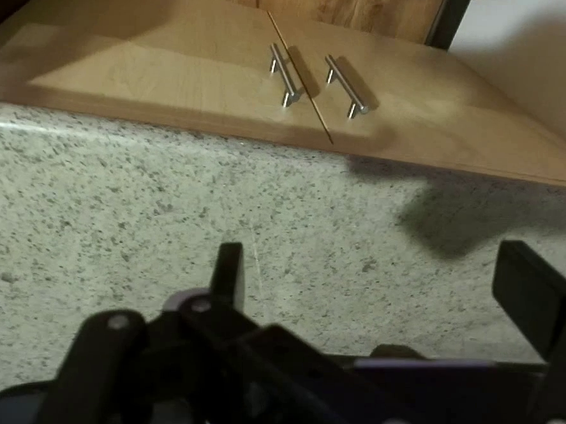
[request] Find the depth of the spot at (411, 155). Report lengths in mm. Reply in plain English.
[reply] From the viewpoint of this photo, the spot at (411, 155) is 564 millimeters away.
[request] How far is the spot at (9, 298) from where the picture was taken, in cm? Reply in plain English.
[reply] The camera sees the spot at (9, 298) at a depth of 45.3 centimeters.
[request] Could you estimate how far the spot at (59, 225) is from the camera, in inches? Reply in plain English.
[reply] The range from the camera to the spot at (59, 225) is 16.3 inches.
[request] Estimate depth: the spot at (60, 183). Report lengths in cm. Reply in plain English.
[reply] The spot at (60, 183) appears at a camera distance of 39.0 centimeters.
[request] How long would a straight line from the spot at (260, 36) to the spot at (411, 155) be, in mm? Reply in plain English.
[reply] The direct distance between the spot at (260, 36) and the spot at (411, 155) works out to 448 millimeters.
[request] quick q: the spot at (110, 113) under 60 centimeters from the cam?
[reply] yes
